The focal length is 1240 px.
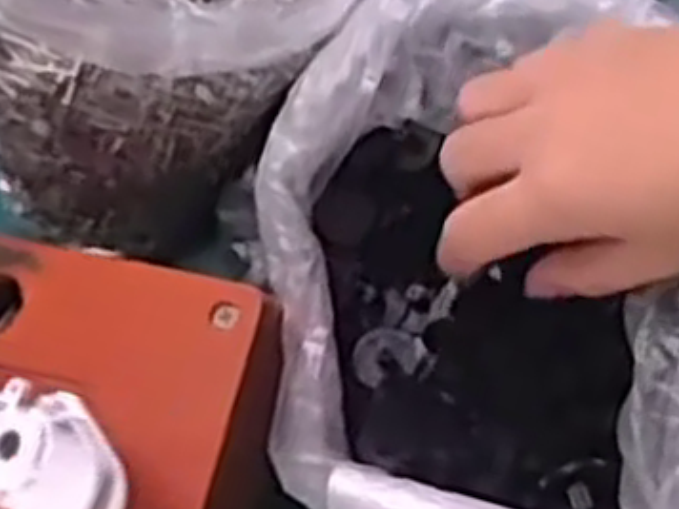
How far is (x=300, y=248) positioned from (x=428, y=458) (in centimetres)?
7.5

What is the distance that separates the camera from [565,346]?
39.0 cm

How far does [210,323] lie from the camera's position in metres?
0.37

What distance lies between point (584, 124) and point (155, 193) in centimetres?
15.2

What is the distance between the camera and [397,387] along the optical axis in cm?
39.6

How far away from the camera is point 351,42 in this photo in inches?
15.34

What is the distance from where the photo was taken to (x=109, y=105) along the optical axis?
394mm

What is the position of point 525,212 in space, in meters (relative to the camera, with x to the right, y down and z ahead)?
(0.053, -0.012, 0.351)

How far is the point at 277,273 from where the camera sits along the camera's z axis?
38.7 centimetres

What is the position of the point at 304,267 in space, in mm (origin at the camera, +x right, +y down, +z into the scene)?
(-9, 4, 385)

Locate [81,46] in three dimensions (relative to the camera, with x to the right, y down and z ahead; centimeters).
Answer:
(-7.0, -5.9, 37.1)

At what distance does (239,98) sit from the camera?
1.323ft

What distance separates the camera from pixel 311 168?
394mm

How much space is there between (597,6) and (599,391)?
0.13 m

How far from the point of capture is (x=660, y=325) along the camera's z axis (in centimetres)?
35.7
